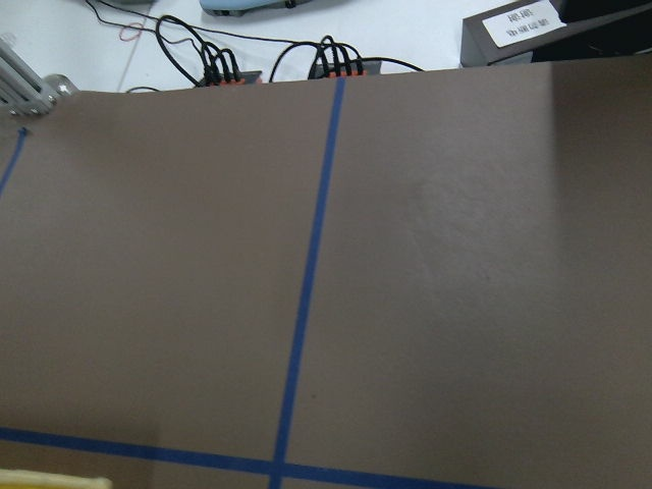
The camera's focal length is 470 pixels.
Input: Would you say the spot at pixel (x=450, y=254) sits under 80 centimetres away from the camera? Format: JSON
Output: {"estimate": true}
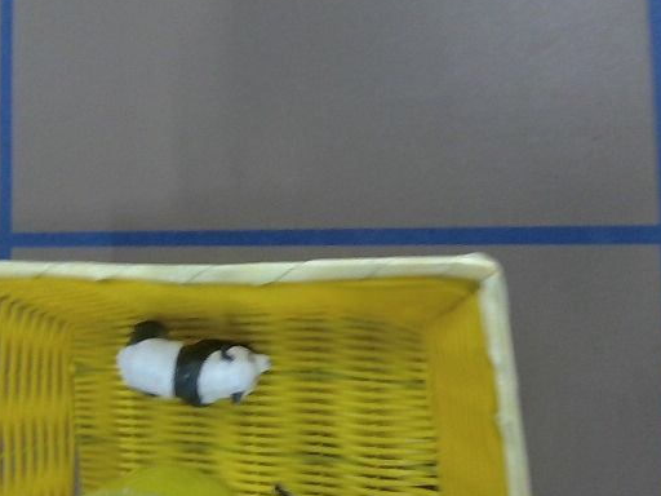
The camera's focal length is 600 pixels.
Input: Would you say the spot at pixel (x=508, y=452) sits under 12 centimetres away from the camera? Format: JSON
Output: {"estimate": false}
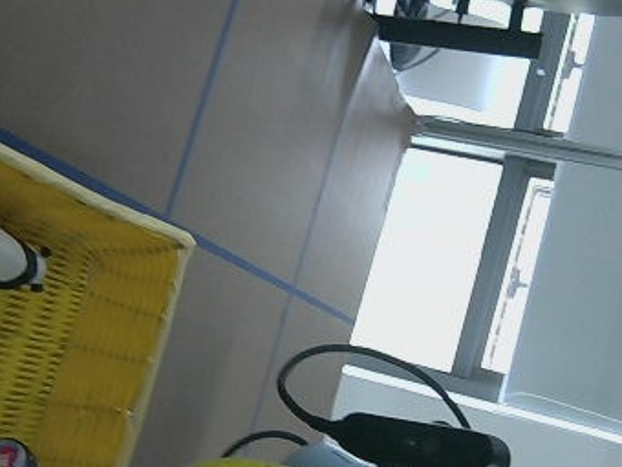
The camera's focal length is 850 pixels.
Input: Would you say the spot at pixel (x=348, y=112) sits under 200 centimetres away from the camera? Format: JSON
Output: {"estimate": true}
